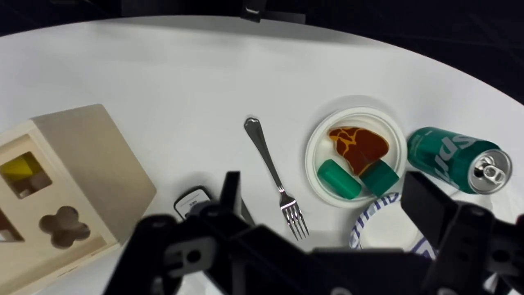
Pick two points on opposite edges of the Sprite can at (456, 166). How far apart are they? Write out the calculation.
Physical size ~ 6.5 cm
Edges: (452, 185), (464, 135)
Size in pixels = sqrt((464 - 452)**2 + (185 - 135)**2) = 51 px
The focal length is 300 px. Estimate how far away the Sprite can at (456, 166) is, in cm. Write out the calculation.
Distance from the camera = focal length * physical size / size in pixels = 300 * 6.5 / 51 = 38.2 cm
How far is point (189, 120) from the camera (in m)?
0.406
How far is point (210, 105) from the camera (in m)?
0.405
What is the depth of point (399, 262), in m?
0.087
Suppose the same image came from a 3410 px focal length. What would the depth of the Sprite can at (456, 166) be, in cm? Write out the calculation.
Distance from the camera = focal length * physical size / size in pixels = 3410 * 6.5 / 51 = 434.6 cm
